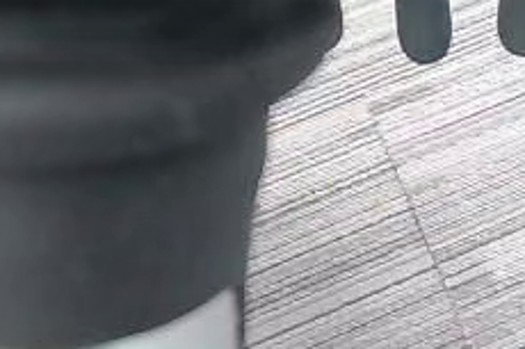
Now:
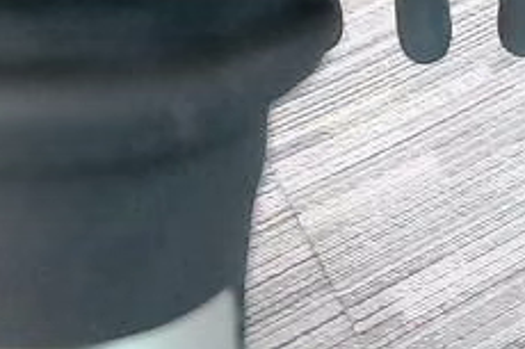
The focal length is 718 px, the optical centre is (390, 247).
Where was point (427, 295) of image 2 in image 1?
[518, 258]
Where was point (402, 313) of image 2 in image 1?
[492, 273]
